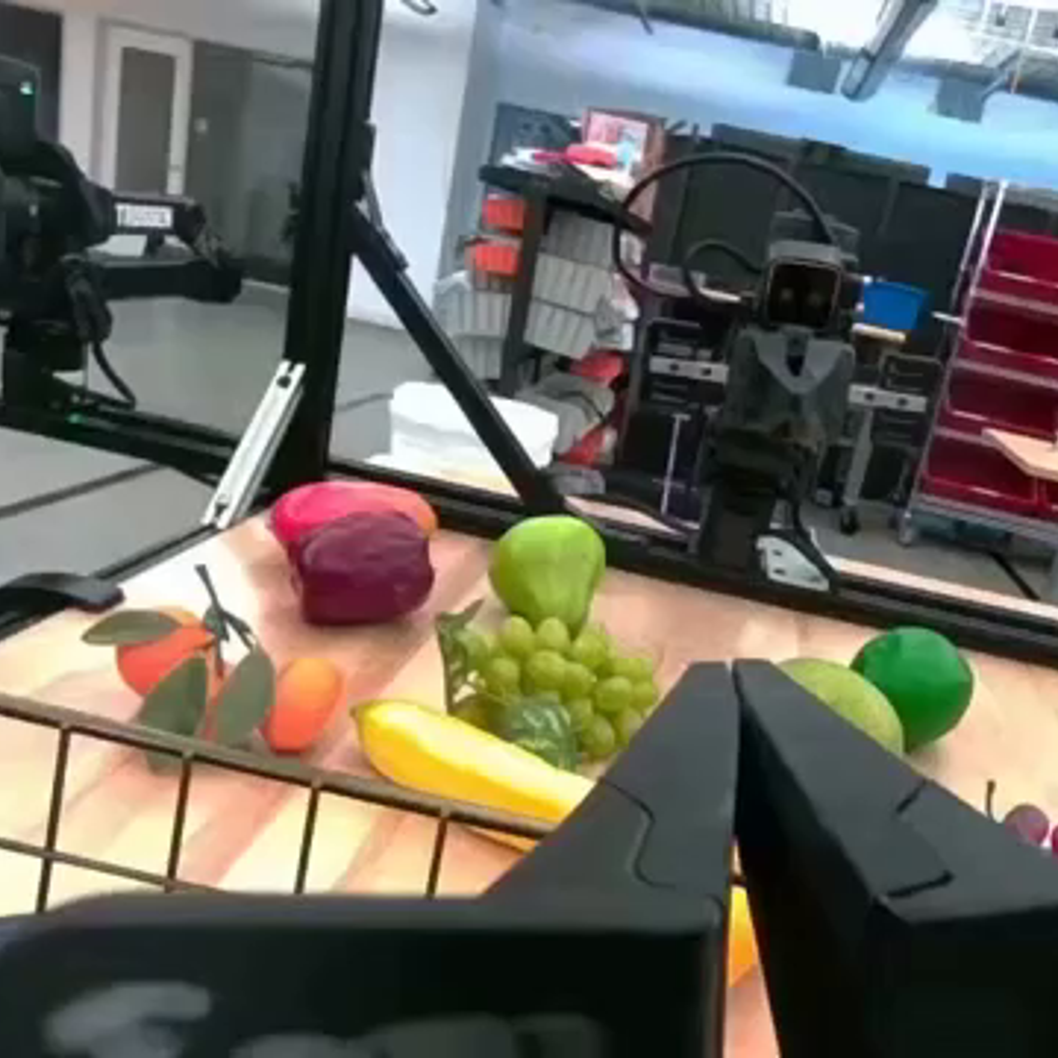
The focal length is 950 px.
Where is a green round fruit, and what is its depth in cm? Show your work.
Location: (912, 665)
Endpoints: (889, 632), (951, 731)
Span in the image = √((951 − 889)² + (731 − 632)²) = 117 px
True span ≈ 6.6 cm
Distance from the camera = focal length × true span / span in the image = 950 × 6.6 / 117 = 53.6 cm
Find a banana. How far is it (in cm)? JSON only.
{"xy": [430, 750], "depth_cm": 40.5}
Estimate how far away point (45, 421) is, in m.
0.79
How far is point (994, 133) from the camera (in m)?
4.83
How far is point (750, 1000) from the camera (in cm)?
33.7
